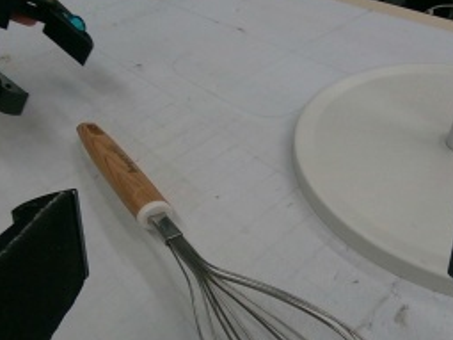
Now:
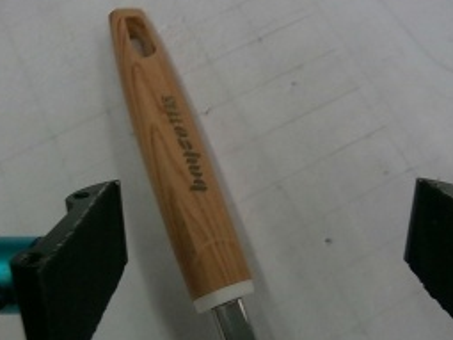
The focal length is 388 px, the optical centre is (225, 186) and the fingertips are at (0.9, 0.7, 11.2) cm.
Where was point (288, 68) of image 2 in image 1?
[179, 133]
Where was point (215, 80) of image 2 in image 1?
[140, 146]
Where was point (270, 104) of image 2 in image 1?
[172, 149]
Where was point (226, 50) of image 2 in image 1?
[144, 134]
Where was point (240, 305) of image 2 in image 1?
[169, 218]
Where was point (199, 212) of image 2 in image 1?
[134, 177]
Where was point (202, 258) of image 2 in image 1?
[138, 194]
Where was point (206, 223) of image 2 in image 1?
[139, 180]
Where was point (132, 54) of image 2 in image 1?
[91, 135]
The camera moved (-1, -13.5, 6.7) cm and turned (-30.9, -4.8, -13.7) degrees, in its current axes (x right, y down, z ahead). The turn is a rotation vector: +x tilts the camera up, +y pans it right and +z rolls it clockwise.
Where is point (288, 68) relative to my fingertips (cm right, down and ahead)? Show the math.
Same point in image 1: (179, 133)
Lens distortion: small
Corrected for the turn = (179, 133) rotated by (30.9, 4.8, 13.7) degrees = (252, -130)
Disparity in y = -130 - 68 = -198 px
Pixels from centre = -130 - 186 = -316 px
Depth = (focal length * move down - pixels from centre * move ahead) / disparity = (388 * (-13.5) - (-316) * 6.7) / (-198) = (-5238 - (-2117.2)) / (-198) = -3120.8 / (-198) = 15.8 cm
Right of the camera = (x - centre x) * depth / focal length = (288 - 225) * 15.8 / 388 = 2.6 cm
Down from the camera = (y - centre y) * depth / focal length = (68 - 186) * 15.8 / 388 = -4.8 cm
Offset = (right, down, depth) - fingertips = (2.6, -4.8, 15.8) - (0.9, 0.7, 11.2) = (1.7, -5.5, 4.6) cm
Between the fingers? no
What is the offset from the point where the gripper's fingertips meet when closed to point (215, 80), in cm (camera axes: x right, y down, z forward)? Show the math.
Same point in image 1: (140, 146)
Lens distortion: small
Corrected for the turn = (140, 146) rotated by (30.9, 4.8, 13.7) degrees = (201, -121)
Disparity in y = -121 - 80 = -201 px
Pixels from centre = -121 - 186 = -307 px
Depth = (focal length * move down - pixels from centre * move ahead) / disparity = (388 * (-13.5) - (-307) * 6.7) / (-201) = (-5238 - (-2056.9)) / (-201) = -3181.1 / (-201) = 15.8 cm
Right of the camera = (x - centre x) * depth / focal length = (215 - 225) * 15.8 / 388 = -0.4 cm
Down from the camera = (y - centre y) * depth / focal length = (80 - 186) * 15.8 / 388 = -4.3 cm
Offset = (right, down, depth) - fingertips = (-0.4, -4.3, 15.8) - (0.9, 0.7, 11.2) = (-1.3, -5.0, 4.6) cm
Between the fingers? no
